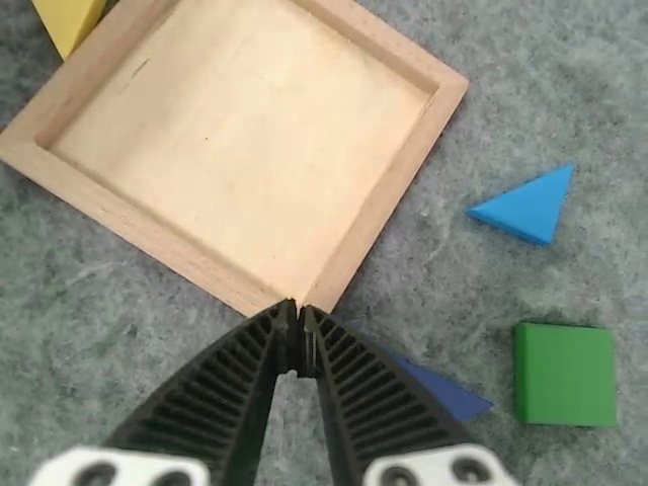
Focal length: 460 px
pixel <437, 316> camera depth - 168 millimeters
range to pixel <21, 373> - 144 millimeters
pixel <53, 200> z distance from camera - 154 millimeters
